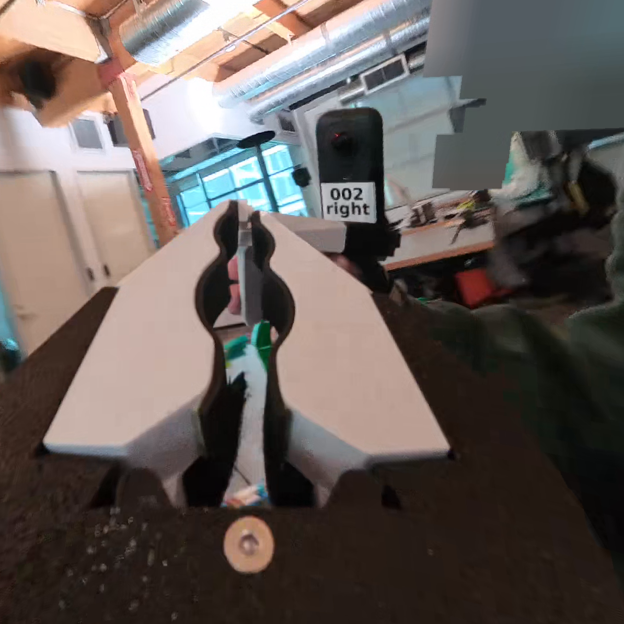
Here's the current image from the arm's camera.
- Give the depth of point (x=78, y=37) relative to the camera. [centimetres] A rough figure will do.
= 321
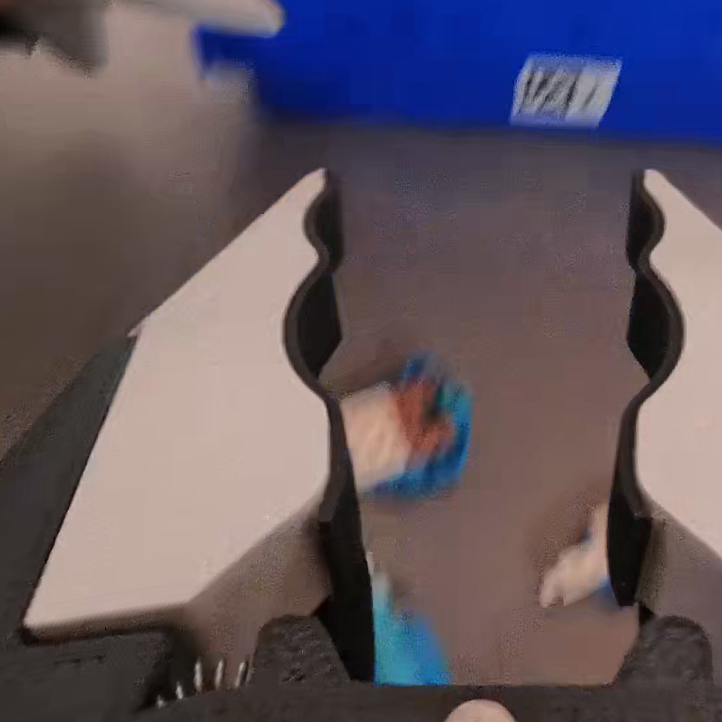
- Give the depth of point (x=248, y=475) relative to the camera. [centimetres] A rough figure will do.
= 8
